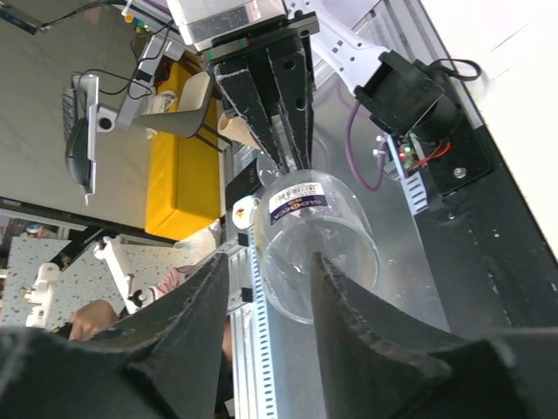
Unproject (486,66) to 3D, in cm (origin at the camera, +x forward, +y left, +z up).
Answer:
(49.3, -27.2, 18.6)

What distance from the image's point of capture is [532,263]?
39.4 centimetres

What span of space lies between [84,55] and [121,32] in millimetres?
560

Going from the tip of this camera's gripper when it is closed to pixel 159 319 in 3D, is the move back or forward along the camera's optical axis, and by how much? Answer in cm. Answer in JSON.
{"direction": "back", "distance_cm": 6.8}

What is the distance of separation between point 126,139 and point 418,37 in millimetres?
2759

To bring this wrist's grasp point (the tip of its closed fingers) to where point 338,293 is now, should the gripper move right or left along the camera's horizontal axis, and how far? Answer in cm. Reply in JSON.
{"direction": "right", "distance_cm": 1.9}

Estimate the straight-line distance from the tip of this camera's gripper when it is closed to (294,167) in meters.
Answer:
0.141

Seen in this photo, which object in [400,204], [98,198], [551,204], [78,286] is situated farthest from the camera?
[98,198]

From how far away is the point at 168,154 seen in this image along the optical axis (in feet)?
8.832

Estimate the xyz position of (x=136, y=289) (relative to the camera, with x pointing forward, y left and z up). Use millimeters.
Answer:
(936, 358, -201)

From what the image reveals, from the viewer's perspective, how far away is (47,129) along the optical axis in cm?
251.6

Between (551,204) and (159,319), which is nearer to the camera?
(159,319)

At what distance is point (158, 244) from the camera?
110.06 inches

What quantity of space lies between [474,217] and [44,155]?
269.5 centimetres

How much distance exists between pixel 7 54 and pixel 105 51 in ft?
2.488

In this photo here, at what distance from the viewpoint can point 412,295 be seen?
49.0cm

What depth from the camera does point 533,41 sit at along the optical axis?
0.454 metres

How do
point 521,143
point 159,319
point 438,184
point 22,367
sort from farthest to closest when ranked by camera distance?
point 438,184 → point 521,143 → point 159,319 → point 22,367

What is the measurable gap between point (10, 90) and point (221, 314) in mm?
3049

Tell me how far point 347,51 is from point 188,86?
7.529 ft

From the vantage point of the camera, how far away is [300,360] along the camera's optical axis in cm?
61.7

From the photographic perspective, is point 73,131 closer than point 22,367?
No

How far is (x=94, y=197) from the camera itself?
8.457 feet

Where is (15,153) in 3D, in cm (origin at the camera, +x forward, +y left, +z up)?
(233.1, 166.4, 35.4)

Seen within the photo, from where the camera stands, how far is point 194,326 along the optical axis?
0.079 meters

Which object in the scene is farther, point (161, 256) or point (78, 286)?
point (161, 256)

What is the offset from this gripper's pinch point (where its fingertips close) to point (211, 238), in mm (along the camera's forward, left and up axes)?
(2436, 462, -183)
